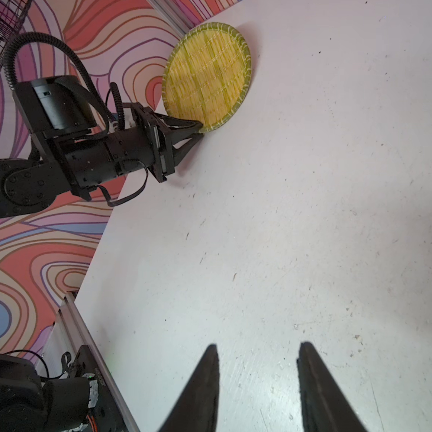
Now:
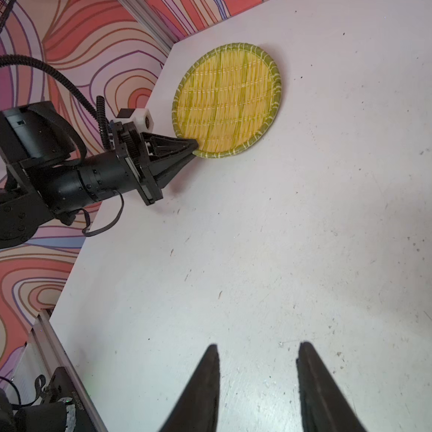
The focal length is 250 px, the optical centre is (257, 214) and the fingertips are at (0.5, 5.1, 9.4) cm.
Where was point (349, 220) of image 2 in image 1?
[369, 199]
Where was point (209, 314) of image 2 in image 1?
[224, 296]
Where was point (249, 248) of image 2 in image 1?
[263, 229]
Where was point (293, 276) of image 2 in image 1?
[309, 257]
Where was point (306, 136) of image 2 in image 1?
[323, 113]
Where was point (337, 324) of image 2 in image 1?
[356, 306]
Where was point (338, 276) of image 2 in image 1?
[357, 257]
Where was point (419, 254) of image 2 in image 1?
out of view
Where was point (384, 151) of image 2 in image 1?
[409, 124]
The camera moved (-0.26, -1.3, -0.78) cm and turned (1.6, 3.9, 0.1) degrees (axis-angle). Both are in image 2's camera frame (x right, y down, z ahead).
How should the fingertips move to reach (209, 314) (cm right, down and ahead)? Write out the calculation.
In image 1: (224, 296)
Lens distortion: small
Corrected for the turn = (224, 296) rotated by (-1.6, -3.9, -0.1) degrees = (206, 305)
Shift in y = 305 − 314 = -9 px, too small to triangulate
Depth by eye ≈ 30.5 cm
Right of the camera ≈ -5.8 cm
Down from the camera ≈ 11.4 cm
From the fingertips = (right, down, depth) − fingertips = (-5.8, 11.4, 30.5) − (0.5, 5.1, 9.4) = (-6.3, 6.3, 21.1) cm
Is that point where the fingertips would close? no
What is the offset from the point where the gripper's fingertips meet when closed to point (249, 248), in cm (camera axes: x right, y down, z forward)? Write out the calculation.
In image 1: (263, 229)
Lens distortion: small, but non-square pixels can throw off triangulation
Depth by eye ≈ 30.5 cm
Right of the camera ≈ -1.0 cm
Down from the camera ≈ 3.8 cm
From the fingertips = (right, down, depth) − fingertips = (-1.0, 3.8, 30.5) − (0.5, 5.1, 9.4) = (-1.5, -1.3, 21.1) cm
Is that point where the fingertips would close? no
